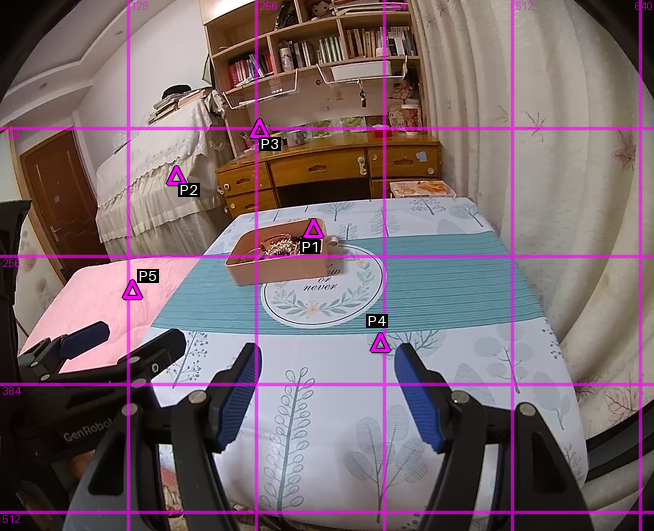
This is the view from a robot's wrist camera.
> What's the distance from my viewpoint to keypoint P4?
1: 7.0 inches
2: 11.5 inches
2
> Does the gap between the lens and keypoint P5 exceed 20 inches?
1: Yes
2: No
1
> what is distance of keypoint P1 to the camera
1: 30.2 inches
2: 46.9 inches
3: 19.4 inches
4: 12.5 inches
3
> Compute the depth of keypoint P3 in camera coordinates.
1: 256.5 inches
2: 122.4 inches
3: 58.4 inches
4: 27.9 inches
3
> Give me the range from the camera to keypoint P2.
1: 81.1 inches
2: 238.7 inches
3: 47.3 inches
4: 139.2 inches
3
